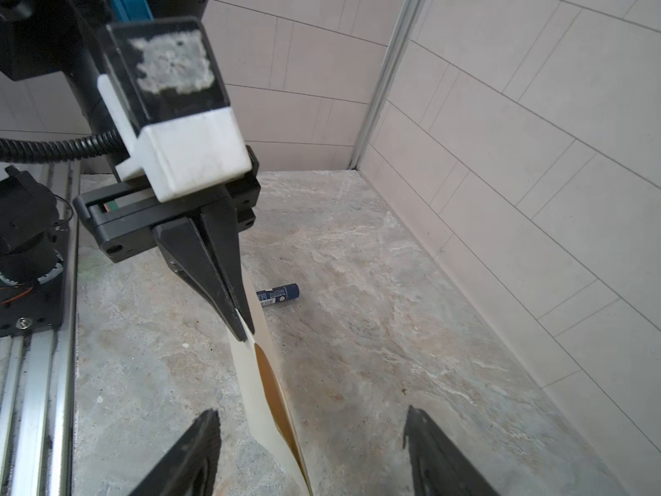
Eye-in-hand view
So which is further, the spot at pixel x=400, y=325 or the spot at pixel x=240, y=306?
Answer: the spot at pixel x=400, y=325
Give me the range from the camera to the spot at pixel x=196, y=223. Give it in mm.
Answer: approx. 165 mm
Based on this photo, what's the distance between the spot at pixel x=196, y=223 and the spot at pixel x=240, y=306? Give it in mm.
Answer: approx. 54 mm
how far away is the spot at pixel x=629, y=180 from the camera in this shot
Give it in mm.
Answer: approx. 462 mm
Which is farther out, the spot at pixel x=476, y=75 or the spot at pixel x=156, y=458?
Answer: the spot at pixel x=476, y=75
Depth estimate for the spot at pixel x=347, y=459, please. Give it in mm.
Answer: approx. 360 mm
